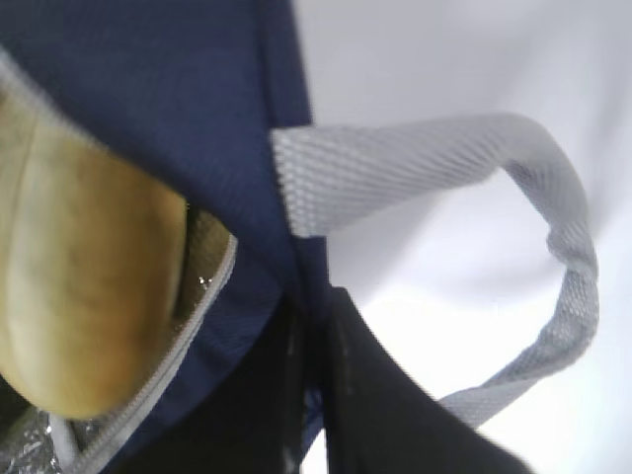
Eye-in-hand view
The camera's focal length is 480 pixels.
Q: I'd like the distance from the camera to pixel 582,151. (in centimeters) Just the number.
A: 21.7
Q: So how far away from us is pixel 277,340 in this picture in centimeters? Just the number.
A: 9.1
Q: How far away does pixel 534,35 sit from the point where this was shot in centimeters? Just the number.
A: 21.4
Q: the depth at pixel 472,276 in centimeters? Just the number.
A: 23.8
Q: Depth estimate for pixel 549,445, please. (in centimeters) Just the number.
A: 24.2
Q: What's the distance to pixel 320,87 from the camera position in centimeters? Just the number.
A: 24.0
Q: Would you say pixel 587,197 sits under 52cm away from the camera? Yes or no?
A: Yes.
